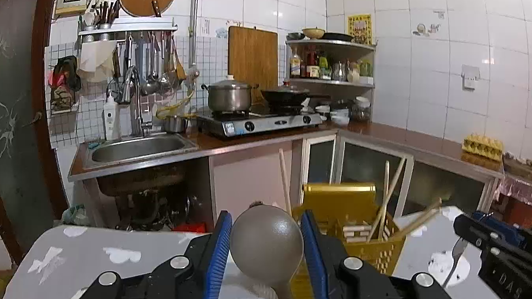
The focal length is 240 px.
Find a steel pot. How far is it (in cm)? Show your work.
Location: (229, 96)
Edge pixels: (229, 78), (229, 112)
Apparent size = 112 − 78 = 34 px
True size ≈ 18.5 cm
Distance from the camera = focal length × true size / apparent size = 240 × 18.5 / 34 = 130.6 cm
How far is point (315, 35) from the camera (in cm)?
168.2
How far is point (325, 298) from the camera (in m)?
0.07
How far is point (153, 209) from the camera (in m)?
1.20
